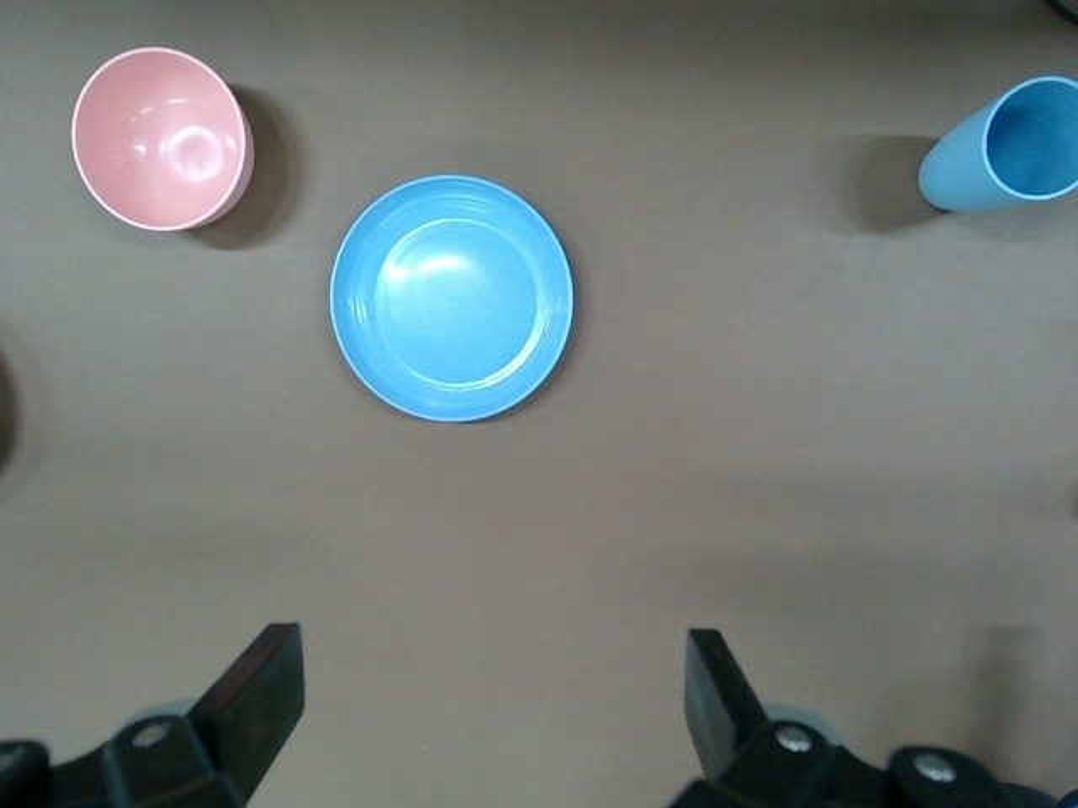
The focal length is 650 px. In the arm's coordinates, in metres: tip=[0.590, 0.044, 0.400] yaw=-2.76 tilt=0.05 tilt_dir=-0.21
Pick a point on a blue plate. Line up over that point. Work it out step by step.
Blue plate: pixel (450, 287)
Spot straight below the gripper: (547, 436)
Gap right in the picture ≈ -0.080 m
Gap up in the picture ≈ 0.127 m
Picture right, in the arm's axes = (cos(yaw), sin(yaw)) = (cos(-2.76), sin(-2.76)) = (-0.928, -0.372)
Picture up, in the arm's axes = (-sin(yaw), cos(yaw)) = (0.372, -0.928)
Move = gap right × picture right + gap up × picture up = -0.080 × (-0.928, -0.372) + 0.127 × (0.372, -0.928) = (0.121, -0.088) m
New position = tip + move = (0.590, 0.044) + (0.121, -0.088) = (0.711, -0.044) m
Length of the move = √(0.121² + (-0.088)²) = 0.150 m
Lined up before the move (within 0.02 m)? 0.150 ≥ 0.02, so no
